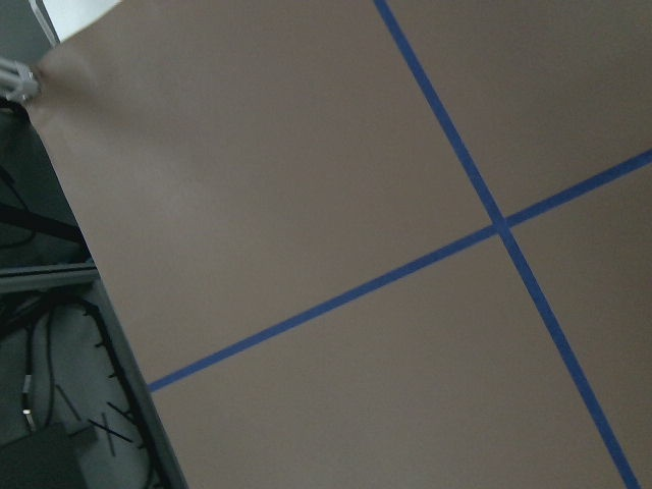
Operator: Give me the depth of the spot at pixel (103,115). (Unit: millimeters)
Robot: Looking through the camera, the spot at pixel (103,115) is about 512mm away.
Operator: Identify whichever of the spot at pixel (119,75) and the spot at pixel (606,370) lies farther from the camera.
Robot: Comparing the spot at pixel (119,75) with the spot at pixel (606,370), the object at greater depth is the spot at pixel (119,75).
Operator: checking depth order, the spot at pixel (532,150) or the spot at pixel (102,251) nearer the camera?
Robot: In the comparison between the spot at pixel (532,150) and the spot at pixel (102,251), the closer to the camera is the spot at pixel (532,150).
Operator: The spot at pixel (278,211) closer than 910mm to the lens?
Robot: Yes.
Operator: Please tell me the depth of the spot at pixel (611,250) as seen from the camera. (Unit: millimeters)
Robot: The distance from the camera to the spot at pixel (611,250) is 385mm.
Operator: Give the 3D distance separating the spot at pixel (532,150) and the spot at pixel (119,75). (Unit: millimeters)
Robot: Taking depth into account, the spot at pixel (532,150) and the spot at pixel (119,75) are 420mm apart.
